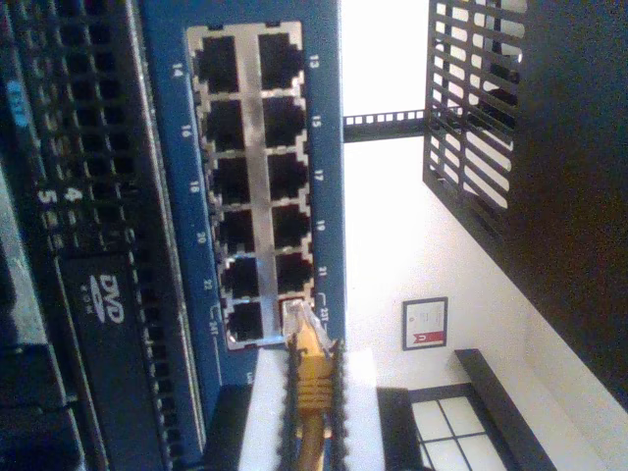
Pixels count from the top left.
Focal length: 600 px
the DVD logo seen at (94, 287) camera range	14.2 cm
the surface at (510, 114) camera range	39.5 cm
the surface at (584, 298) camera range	32.2 cm
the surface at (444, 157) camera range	54.8 cm
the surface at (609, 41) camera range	28.0 cm
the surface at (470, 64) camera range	45.8 cm
